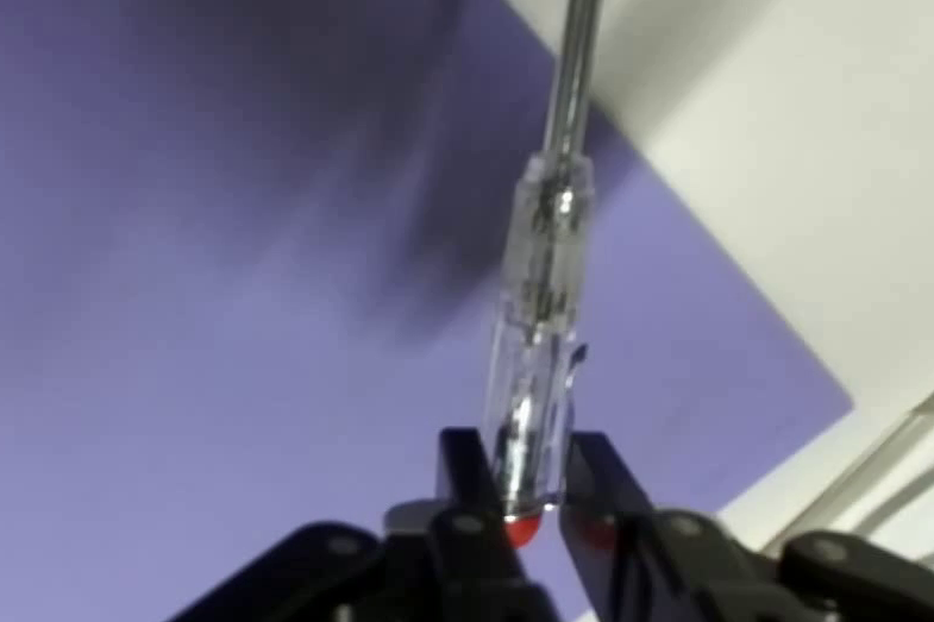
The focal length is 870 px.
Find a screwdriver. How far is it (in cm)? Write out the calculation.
Position in the image: (551, 244)
Edge pixels: (505, 246), (586, 256)
Size in the image = sqrt((586 - 505)^2 + (256 - 246)^2) = 82 px
True size: about 1.4 cm
Depth = focal length * true size / size in the image = 870 * 1.4 / 82 = 14.9 cm
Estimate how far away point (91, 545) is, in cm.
25.3
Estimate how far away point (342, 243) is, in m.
0.214
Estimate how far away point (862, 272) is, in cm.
22.9
